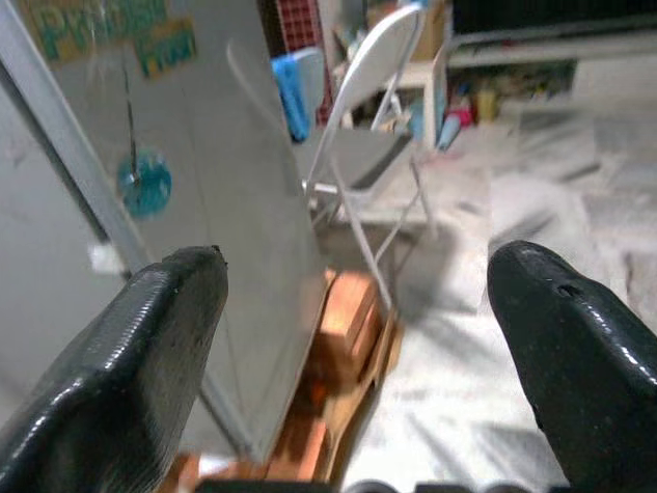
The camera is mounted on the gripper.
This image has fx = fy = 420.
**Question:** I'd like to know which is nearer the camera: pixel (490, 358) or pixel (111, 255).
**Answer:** pixel (111, 255)

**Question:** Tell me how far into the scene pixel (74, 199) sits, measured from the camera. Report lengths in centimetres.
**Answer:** 42.2

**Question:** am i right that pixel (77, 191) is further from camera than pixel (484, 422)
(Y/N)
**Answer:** N

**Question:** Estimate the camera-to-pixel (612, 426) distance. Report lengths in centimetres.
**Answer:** 6.2

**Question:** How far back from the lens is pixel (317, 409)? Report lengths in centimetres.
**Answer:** 101.3

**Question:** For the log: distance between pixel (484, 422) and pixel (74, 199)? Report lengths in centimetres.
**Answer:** 88.1

